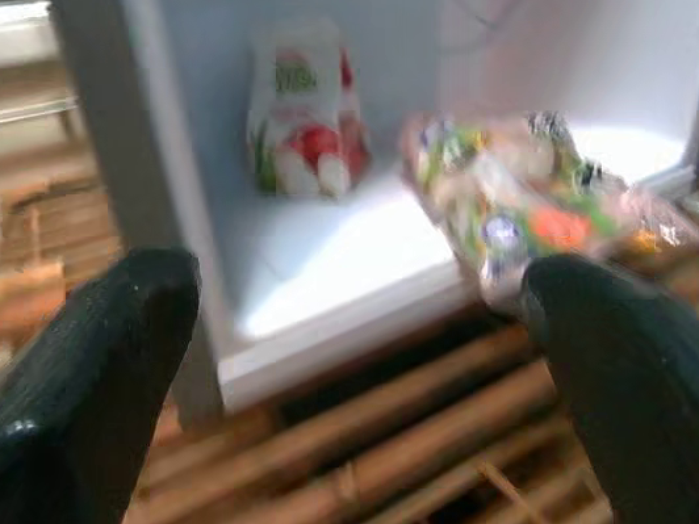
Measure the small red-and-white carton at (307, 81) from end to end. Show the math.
True size: about 12.1 cm
Opposite edges: (307, 17), (307, 198)
Size in the image = 198 - 17 = 181 px
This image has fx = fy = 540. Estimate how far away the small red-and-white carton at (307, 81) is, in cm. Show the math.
Depth = focal length * true size / size in the image = 540 * 12.1 / 181 = 36.1 cm
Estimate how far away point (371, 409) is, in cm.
27.6
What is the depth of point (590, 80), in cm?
42.6
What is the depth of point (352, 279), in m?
0.305
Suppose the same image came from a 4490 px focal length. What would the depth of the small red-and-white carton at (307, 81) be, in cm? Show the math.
Depth = focal length * true size / size in the image = 4490 * 12.1 / 181 = 300.2 cm
